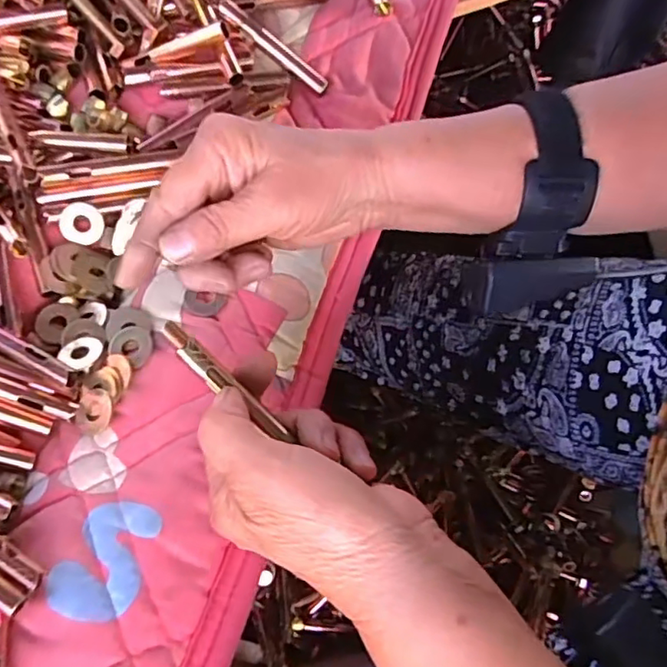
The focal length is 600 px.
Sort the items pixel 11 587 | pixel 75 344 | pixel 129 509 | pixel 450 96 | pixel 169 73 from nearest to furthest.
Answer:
pixel 11 587
pixel 129 509
pixel 75 344
pixel 169 73
pixel 450 96

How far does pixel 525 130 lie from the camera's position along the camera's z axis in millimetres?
294

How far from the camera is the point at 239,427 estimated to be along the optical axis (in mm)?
225

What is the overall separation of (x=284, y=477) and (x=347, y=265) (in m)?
0.178

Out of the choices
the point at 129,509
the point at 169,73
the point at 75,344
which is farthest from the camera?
the point at 169,73

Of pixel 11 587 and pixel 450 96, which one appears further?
pixel 450 96

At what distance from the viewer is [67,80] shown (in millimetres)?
400

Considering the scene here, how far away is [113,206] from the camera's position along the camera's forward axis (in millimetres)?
369

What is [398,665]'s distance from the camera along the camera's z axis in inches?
7.65

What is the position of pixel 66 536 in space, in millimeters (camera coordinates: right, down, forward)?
(-131, 100, 281)

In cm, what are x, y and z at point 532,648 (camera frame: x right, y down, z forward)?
(7.1, 11.2, 20.6)

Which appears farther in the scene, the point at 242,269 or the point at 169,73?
the point at 169,73

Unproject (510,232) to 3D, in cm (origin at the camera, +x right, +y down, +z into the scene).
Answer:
(9.3, -5.2, 32.1)

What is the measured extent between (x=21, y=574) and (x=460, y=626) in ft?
0.639

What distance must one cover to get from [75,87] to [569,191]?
0.314m

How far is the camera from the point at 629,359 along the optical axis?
0.431 meters

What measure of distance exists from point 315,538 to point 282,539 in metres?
0.013

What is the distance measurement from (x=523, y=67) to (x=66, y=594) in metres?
0.917

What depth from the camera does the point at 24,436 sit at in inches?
12.15

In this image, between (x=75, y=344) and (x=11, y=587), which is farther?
(x=75, y=344)

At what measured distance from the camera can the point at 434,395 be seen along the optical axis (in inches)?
22.57

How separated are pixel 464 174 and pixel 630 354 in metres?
0.226

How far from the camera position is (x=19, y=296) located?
347 millimetres
